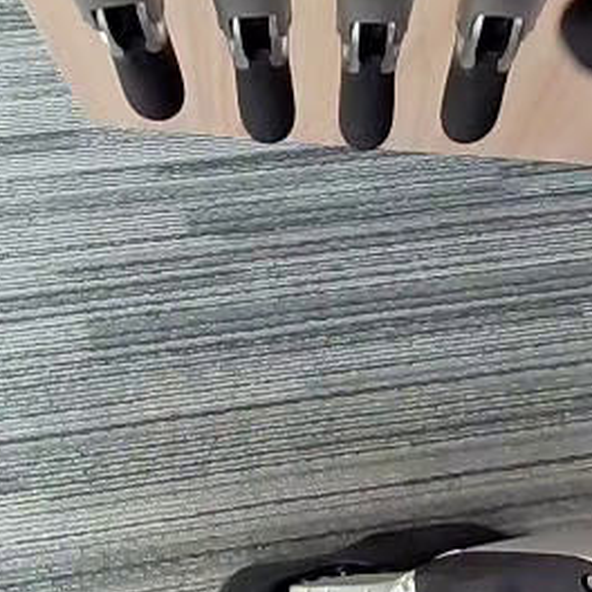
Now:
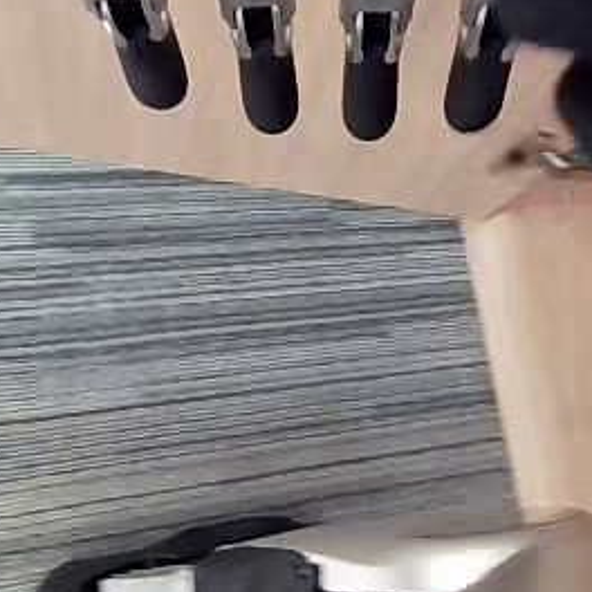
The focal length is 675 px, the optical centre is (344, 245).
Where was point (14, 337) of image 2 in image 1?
[177, 328]
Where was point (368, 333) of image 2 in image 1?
[557, 313]
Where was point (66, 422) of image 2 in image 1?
[235, 416]
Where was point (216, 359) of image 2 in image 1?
[386, 347]
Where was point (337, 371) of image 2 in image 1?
[525, 357]
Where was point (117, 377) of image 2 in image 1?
[284, 368]
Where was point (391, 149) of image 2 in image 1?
[586, 84]
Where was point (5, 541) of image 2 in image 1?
[183, 543]
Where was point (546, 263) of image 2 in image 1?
out of view
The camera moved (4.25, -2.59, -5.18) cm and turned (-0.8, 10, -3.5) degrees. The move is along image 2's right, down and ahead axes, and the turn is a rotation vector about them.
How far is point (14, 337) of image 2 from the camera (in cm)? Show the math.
Match in image 1: (177, 328)
Lens distortion: small
Without the rotation = (177, 328) rotated by (0.8, -10, 3.5) degrees = (40, 309)
Disparity in y = 309 − 337 = -28 px
Pixels from centre = 309 − 245 = 64 px
Depth = (focal length × move down − pixels from centre × move ahead) / disparity = (675 × (-2.59) − 64 × (-5.18)) / (-28) = (-1748.25 − (-331.52)) / (-28) = -1416.73 / (-28) = 50.6 cm
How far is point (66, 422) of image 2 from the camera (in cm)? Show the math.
Match in image 1: (235, 416)
Lens distortion: small
Without the rotation = (235, 416) rotated by (0.8, -10, 3.5) degrees = (99, 403)
Disparity in x = 99 − 66 = 33 px
Pixels from centre = 99 − 344 = -245 px
Depth = (focal length × move right − pixels from centre × move ahead) / disparity = (675 × 4.25 − (-245) × (-5.18)) / 33 = (2868.75 − 1269.1) / 33 = 1599.65 / 33 = 48.5 cm
